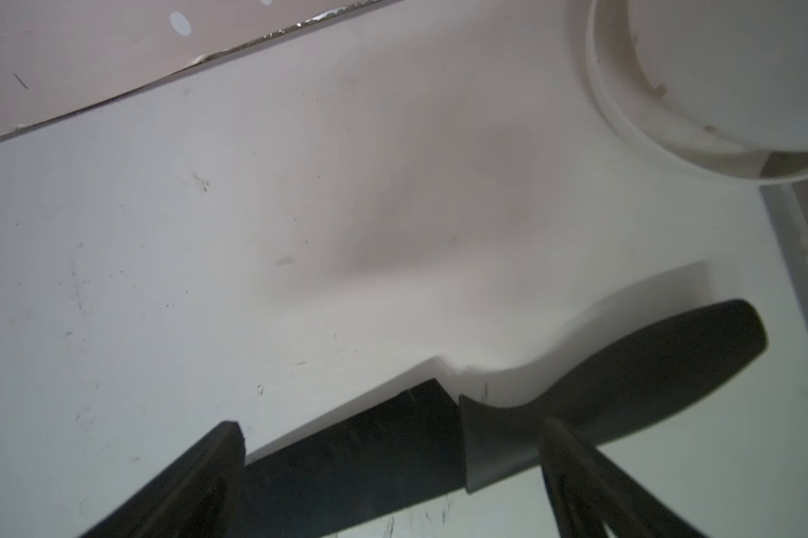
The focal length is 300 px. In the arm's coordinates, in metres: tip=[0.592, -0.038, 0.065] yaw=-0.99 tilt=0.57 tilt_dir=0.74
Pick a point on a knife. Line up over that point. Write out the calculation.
Knife: at (421, 447)
Going straight down, the gripper lands at: (399, 393)
Offset right in the image ≈ 0.011 m
Offset up in the image ≈ -0.022 m
Image right, in the arm's axes = (cos(yaw), sin(yaw)) = (cos(-0.99), sin(-0.99)) = (0.549, -0.836)
Image up, in the arm's axes = (-sin(yaw), cos(yaw)) = (0.836, 0.549)
Move = offset right × image right + offset up × image up = 0.011 × (0.549, -0.836) + (-0.022) × (0.836, 0.549) = (-0.012, -0.021) m
New position = tip + move = (0.592, -0.038) + (-0.012, -0.021) = (0.580, -0.059) m
Length of the move = √((-0.012)² + (-0.021)²) = 0.024 m
Lined up already (within 0.02 m)? 0.024 ≥ 0.02, so no
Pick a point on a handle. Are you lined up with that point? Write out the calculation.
Handle: at (666, 365)
Going straight down, the gripper lands at: (399, 393)
Offset right in the image ≈ 0.104 m
Offset up in the image ≈ 0.019 m
Image right, in the arm's axes = (cos(yaw), sin(yaw)) = (cos(-0.99), sin(-0.99)) = (0.549, -0.836)
Image up, in the arm's axes = (-sin(yaw), cos(yaw)) = (0.836, 0.549)
Move = offset right × image right + offset up × image up = 0.104 × (0.549, -0.836) + 0.019 × (0.836, 0.549) = (0.073, -0.077) m
New position = tip + move = (0.592, -0.038) + (0.073, -0.077) = (0.665, -0.115) m
Length of the move = √(0.073² + (-0.077)²) = 0.106 m
Lined up (within 0.02 m)? 0.106 ≥ 0.02, so no
